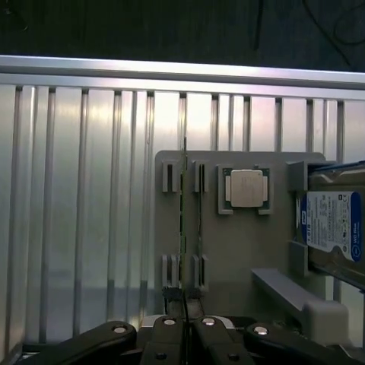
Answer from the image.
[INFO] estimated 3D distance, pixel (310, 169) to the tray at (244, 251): 12.1 centimeters.
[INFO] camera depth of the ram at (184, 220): 35.4 centimeters.
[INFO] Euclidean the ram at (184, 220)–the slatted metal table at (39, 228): 17.3 centimeters.
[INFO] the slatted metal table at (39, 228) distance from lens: 34.7 centimeters.
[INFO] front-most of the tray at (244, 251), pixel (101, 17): The tray at (244, 251).
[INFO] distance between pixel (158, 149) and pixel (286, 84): 18.2 centimeters.
